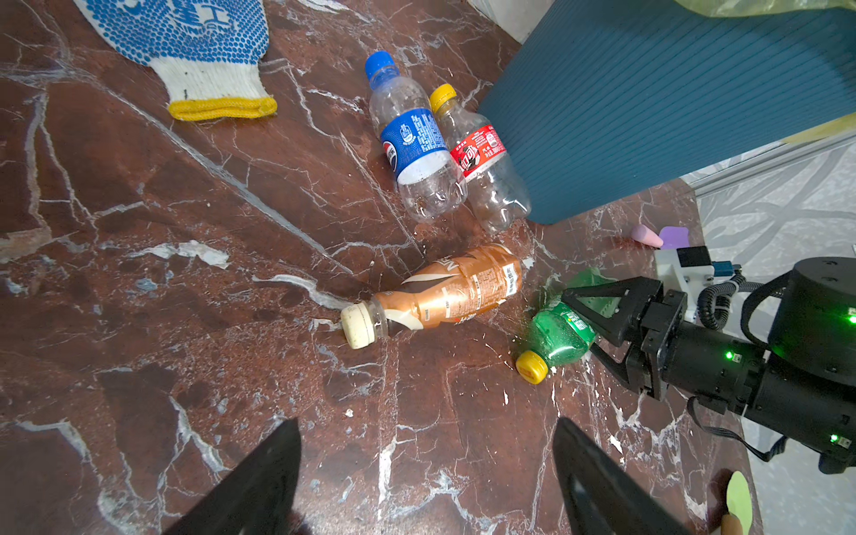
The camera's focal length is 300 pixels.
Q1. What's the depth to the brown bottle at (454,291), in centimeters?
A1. 25.1 cm.

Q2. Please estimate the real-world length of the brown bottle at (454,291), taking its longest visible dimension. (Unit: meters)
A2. 0.166 m.

